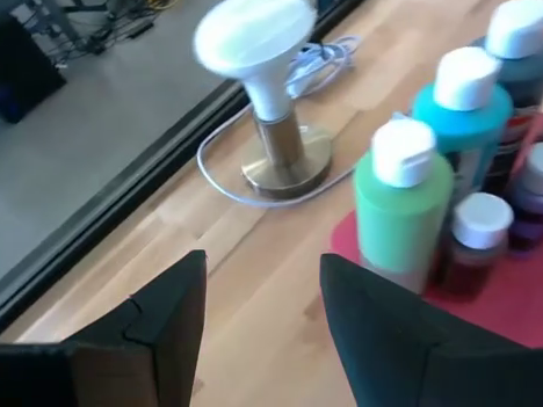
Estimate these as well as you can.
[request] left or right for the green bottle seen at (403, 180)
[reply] Right.
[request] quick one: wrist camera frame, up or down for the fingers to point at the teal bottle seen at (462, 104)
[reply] Up.
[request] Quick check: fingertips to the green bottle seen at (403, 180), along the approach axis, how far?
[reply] 0.080 metres.
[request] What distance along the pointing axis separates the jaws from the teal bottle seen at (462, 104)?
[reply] 0.110 metres.
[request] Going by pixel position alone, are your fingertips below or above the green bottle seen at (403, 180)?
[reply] Below.
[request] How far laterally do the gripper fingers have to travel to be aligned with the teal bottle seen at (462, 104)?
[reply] Right by 0.114 metres.
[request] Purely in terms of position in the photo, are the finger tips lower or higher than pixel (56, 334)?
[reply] Higher.
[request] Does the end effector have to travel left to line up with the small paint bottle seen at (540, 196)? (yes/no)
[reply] No.
